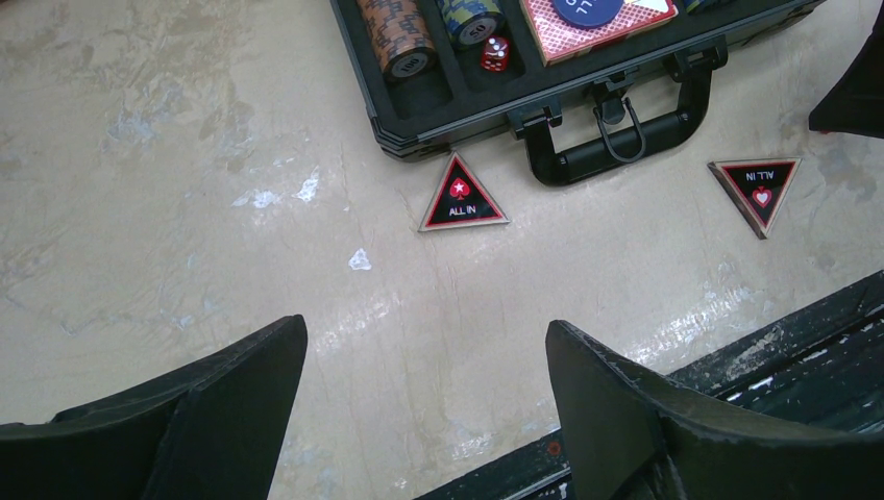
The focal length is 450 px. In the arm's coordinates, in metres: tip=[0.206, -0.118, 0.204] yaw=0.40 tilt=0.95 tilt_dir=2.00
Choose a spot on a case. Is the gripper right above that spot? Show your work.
Case: pixel (462, 103)
Where the gripper would land: (447, 311)
Gap right in the image ~ 0.012 m
Gap up in the image ~ 0.139 m
Image right, in the arm's axes = (cos(yaw), sin(yaw)) = (cos(0.40), sin(0.40)) = (0.921, 0.389)
Image up, in the arm's axes = (-sin(yaw), cos(yaw)) = (-0.389, 0.921)
Move = gap right * image right + gap up * image up = 0.012 * (0.921, 0.389) + 0.139 * (-0.389, 0.921) = (-0.043, 0.133) m
Goal = tip + move = (0.206, -0.118) + (-0.043, 0.133) = (0.163, 0.015) m
Length of the move = sqrt((-0.043)**2 + 0.133**2) = 0.140 m
Lined up (within 0.02 m)? 0.140 >= 0.02, so no
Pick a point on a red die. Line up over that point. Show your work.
Red die: pixel (495, 56)
Where the gripper would land: (447, 311)
Gap right in the image ~ 0.035 m
Gap up in the image ~ 0.174 m
Image right, in the arm's axes = (cos(yaw), sin(yaw)) = (cos(0.40), sin(0.40)) = (0.921, 0.389)
Image up, in the arm's axes = (-sin(yaw), cos(yaw)) = (-0.389, 0.921)
Move = gap right * image right + gap up * image up = 0.035 * (0.921, 0.389) + 0.174 * (-0.389, 0.921) = (-0.035, 0.174) m
Goal = tip + move = (0.206, -0.118) + (-0.035, 0.174) = (0.171, 0.056) m
Length of the move = sqrt((-0.035)**2 + 0.174**2) = 0.177 m
Lined up before moving (within 0.02 m)? 0.177 >= 0.02, so no
